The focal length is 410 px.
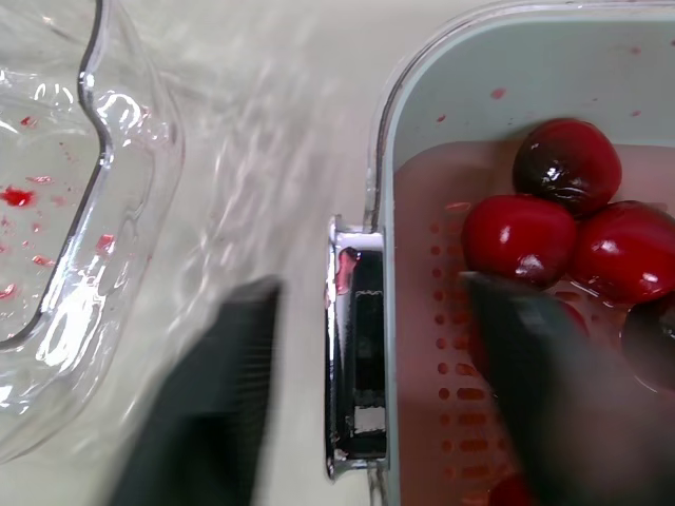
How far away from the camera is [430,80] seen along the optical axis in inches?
3.95

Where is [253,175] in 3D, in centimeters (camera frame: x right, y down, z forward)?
(-3.3, -2.9, 15.7)

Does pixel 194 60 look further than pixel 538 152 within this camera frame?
Yes

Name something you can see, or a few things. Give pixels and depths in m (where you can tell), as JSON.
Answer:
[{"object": "cherries", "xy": [527, 237], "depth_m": 0.115}, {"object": "metal handle", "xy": [353, 369], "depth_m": 0.081}, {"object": "colander", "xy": [444, 358], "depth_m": 0.125}, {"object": "pale basin", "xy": [464, 95]}]

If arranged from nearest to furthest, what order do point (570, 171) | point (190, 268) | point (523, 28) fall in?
point (523, 28) → point (570, 171) → point (190, 268)

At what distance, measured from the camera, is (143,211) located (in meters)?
0.152

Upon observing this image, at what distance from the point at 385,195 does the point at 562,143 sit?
6.6cm

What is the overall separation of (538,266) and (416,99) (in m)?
0.057

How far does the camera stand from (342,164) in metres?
0.161

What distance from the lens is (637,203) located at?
12.3 cm

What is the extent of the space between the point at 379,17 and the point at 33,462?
0.692 feet

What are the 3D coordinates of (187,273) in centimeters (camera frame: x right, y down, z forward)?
(-5.5, 0.7, 14.8)

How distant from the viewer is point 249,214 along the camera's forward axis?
155 millimetres

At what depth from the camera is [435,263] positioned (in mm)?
134

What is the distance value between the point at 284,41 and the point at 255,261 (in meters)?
0.093

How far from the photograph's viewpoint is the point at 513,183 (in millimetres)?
134

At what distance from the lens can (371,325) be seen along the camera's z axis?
82 millimetres

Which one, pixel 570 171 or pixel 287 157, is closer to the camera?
pixel 570 171
